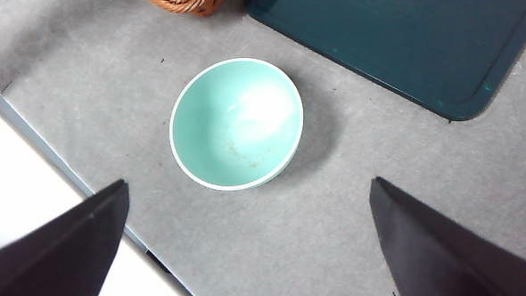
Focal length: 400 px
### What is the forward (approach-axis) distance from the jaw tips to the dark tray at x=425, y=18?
28.8 cm

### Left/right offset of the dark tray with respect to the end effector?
right by 17.1 cm

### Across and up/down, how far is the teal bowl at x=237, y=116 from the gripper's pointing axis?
left by 1.3 cm, then down by 9.5 cm

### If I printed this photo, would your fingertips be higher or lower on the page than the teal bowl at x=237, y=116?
lower

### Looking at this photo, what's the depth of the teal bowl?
40.7 cm

